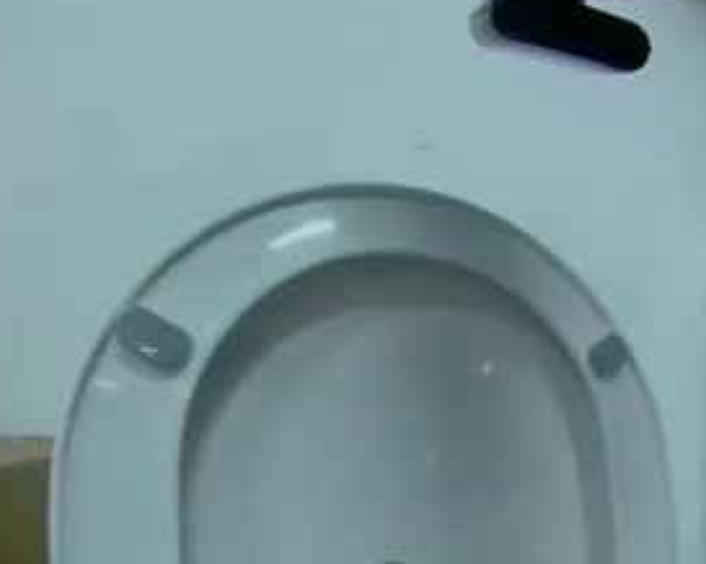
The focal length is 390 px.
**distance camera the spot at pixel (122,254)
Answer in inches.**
16.7 inches

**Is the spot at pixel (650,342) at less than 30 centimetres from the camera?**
No

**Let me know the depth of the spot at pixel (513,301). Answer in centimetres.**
23.5 centimetres

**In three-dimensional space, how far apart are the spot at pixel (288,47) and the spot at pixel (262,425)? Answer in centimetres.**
58.1 centimetres

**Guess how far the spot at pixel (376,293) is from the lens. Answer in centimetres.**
22.5 centimetres

